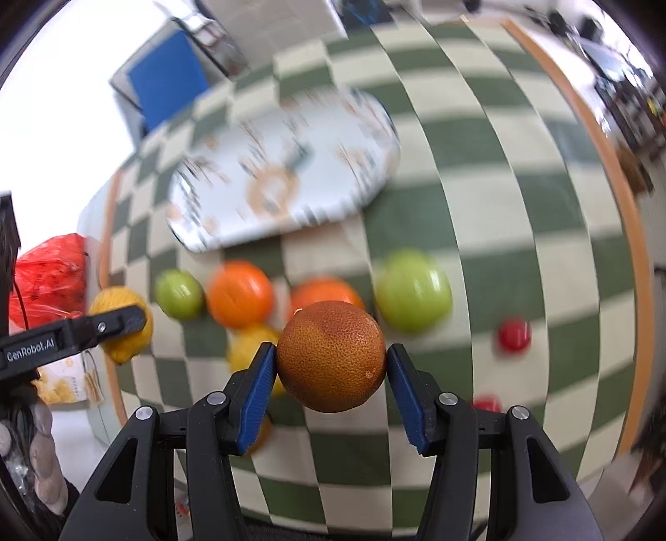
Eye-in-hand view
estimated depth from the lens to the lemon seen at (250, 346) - 19 cm
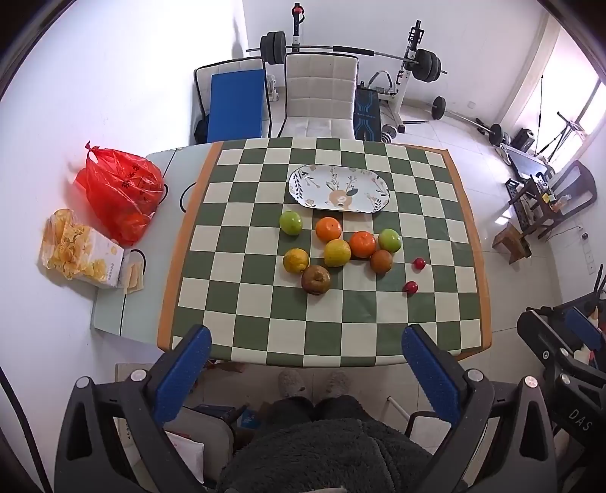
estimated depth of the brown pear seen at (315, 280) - 48 cm
